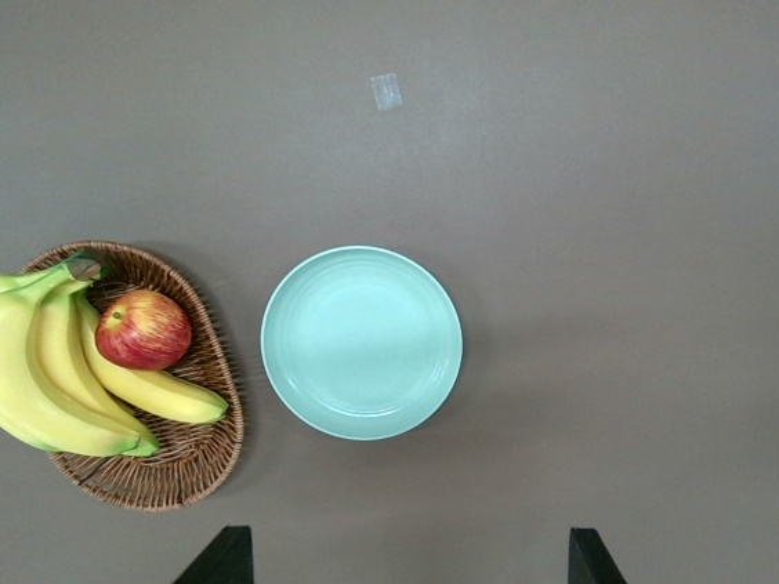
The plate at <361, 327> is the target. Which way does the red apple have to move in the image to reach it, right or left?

right

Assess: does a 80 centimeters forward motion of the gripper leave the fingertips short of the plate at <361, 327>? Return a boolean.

false

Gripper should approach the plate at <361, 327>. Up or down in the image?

up

